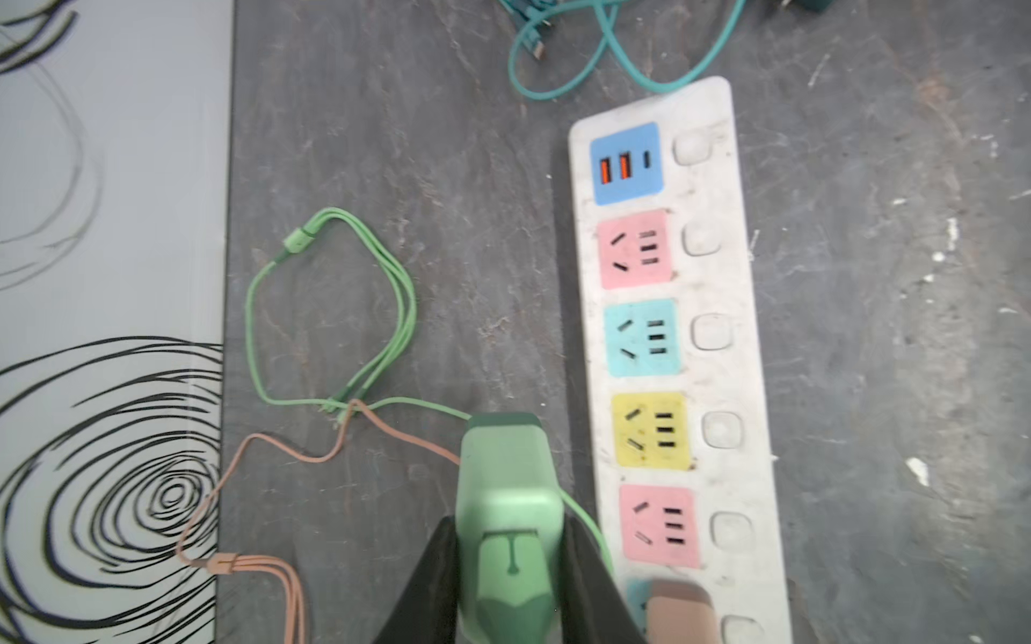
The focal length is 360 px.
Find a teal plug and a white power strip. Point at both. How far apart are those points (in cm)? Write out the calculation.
Teal plug: at (510, 495), depth ≈ 8.3 cm
White power strip: at (671, 334), depth ≈ 17.4 cm
Offset across the image ≈ 8.4 cm
Depth offset = 17.4 - 8.3 = 9.1 cm
Total distance = √(offset across the image² + depth offset²) = √(8.4² + 9.1²) = 12.4 cm
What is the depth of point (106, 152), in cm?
32.6
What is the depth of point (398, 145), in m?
0.285
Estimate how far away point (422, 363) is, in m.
0.268
